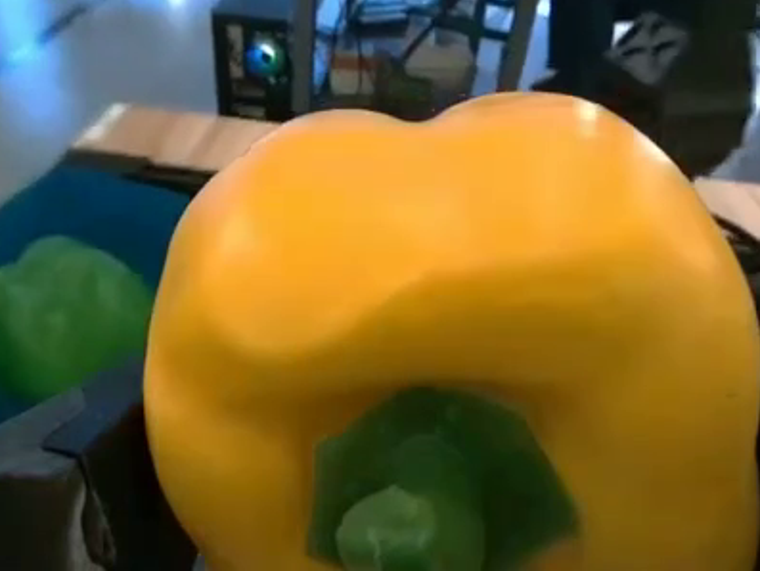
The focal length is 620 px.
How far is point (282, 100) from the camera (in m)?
2.051
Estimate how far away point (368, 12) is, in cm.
267.7
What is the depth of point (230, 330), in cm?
6.5
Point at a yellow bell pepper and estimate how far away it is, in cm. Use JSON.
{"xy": [450, 334], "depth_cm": 6.3}
